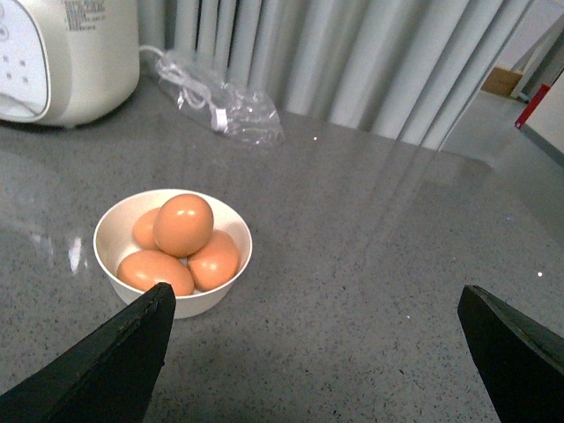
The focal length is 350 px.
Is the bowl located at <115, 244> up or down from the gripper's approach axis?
Move the gripper down.

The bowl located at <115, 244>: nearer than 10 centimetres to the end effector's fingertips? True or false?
false

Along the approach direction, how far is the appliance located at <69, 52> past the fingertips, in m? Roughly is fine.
0.32 metres forward.

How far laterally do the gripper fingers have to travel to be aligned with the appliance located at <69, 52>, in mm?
About 229 millimetres left, I think.

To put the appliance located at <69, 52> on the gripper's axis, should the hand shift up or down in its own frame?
You'd move up.

